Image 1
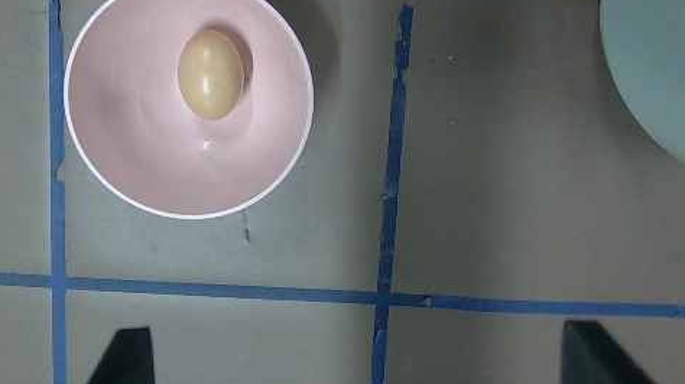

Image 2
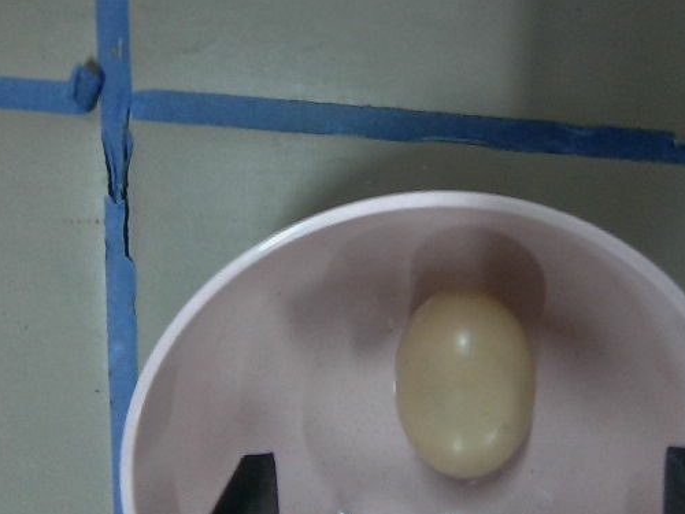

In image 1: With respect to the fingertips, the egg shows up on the left side of the frame.
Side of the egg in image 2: right.
